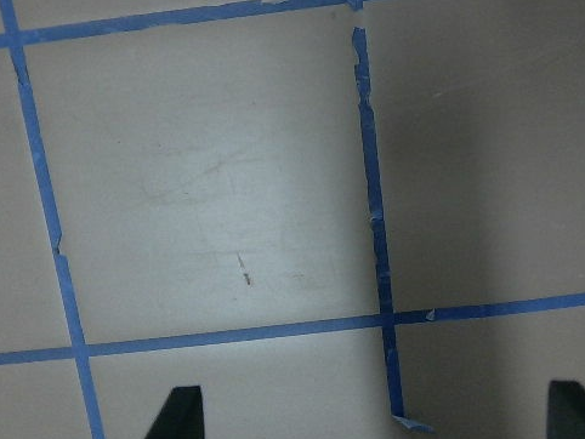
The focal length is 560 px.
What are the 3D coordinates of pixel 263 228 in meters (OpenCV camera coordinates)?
(-0.021, 0.007, 0.422)

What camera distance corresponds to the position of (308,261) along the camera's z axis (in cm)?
42.5

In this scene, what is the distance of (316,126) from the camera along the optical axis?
0.400 meters

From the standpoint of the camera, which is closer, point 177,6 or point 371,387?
point 177,6

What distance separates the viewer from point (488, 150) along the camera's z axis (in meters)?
0.395

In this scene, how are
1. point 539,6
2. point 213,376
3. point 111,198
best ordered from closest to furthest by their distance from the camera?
point 539,6 → point 111,198 → point 213,376

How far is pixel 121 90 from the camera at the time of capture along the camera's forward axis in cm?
40.5

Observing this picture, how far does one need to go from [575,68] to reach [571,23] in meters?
0.031

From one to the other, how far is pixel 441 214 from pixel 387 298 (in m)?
0.077

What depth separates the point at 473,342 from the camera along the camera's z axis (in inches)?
16.96

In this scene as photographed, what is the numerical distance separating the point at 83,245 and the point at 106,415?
0.142 meters

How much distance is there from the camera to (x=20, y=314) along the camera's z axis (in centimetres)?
45.3

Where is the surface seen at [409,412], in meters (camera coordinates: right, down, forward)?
(0.093, 0.153, 0.449)

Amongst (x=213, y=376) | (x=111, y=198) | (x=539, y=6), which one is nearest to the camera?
(x=539, y=6)

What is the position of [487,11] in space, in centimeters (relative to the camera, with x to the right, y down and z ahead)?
(13.3, -14.2, 37.2)

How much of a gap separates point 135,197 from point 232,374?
157 millimetres

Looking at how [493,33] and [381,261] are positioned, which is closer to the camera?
[493,33]

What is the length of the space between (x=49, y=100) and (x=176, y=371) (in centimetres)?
22.6

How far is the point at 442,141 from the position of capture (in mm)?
396

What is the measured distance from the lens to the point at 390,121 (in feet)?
1.297

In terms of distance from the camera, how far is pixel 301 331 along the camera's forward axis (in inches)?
17.28

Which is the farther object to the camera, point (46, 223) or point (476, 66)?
point (46, 223)

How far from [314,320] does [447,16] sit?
0.243 metres
